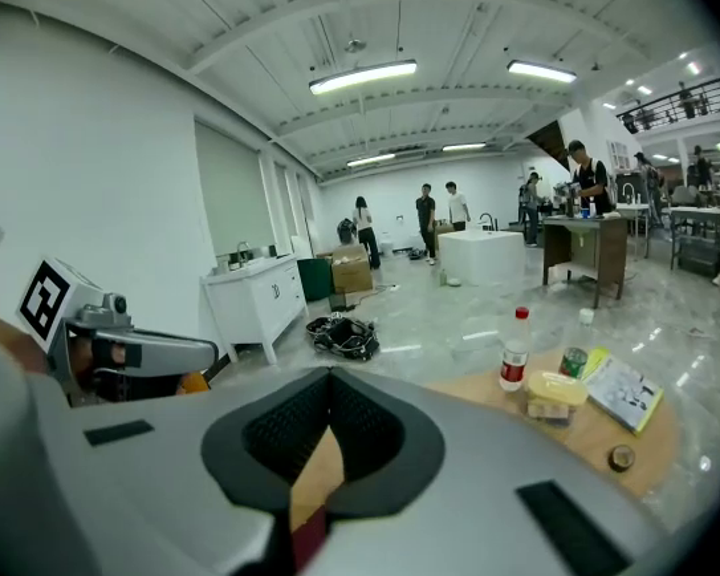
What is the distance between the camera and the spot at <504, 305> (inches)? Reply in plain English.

The spot at <504, 305> is at a depth of 68.9 inches.

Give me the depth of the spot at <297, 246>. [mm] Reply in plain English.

The range from the camera to the spot at <297, 246> is 3586 millimeters.

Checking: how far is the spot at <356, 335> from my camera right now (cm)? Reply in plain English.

From the lens, the spot at <356, 335> is about 170.8 centimeters away.

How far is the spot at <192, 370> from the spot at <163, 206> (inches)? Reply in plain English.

From the spot at <192, 370> to the spot at <163, 206> it is 64.0 inches.

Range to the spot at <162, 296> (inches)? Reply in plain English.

Looking through the camera, the spot at <162, 296> is about 37.6 inches away.

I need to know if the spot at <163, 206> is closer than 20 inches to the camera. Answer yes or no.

No.

